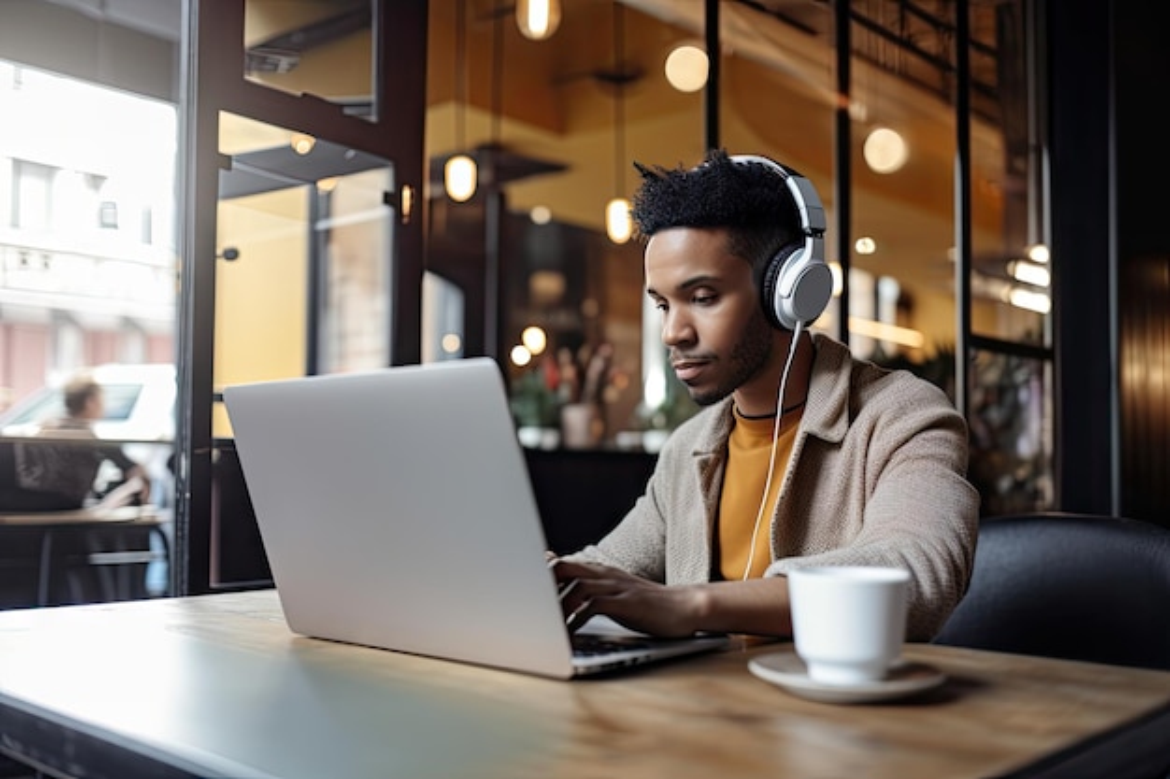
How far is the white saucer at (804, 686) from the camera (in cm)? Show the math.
Edges: (747, 666), (944, 683)
Actual span ≈ 14.8 cm
Span in the image = √((944 - 747)² + (683 - 666)²) = 198 px
Focal length ≈ 1190 px
Depth = focal length · actual span / span in the image = 1190 · 14.8 / 198 = 88.9 cm
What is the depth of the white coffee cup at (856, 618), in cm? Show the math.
Edges: (791, 622), (907, 622)
Actual span ≈ 8.5 cm
Span in the image = 907 - 791 = 116 px
Depth = focal length · actual span / span in the image = 1190 · 8.5 / 116 = 87.2 cm
